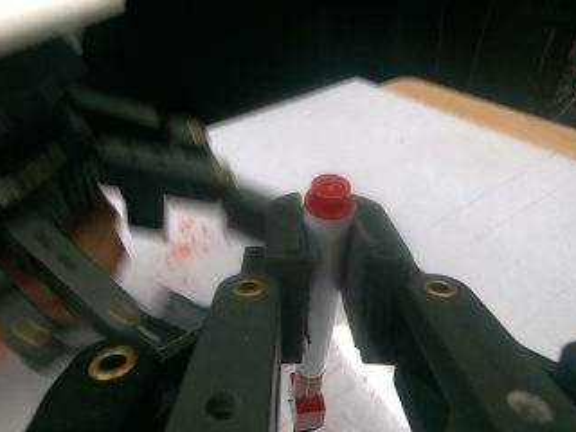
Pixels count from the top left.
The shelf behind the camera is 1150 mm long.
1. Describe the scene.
A dark gripper holds a white and red marker upright above a white surface. Another dark mechanical part is blurred on the left, near some red marks on the surface. The background is dark, with a wooden-coloured edge at the upper right.
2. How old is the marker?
I can't tell the marker's age from the photo.
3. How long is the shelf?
1150 mm
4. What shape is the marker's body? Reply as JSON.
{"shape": "cylindrical"}
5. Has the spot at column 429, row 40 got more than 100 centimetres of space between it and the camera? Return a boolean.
true
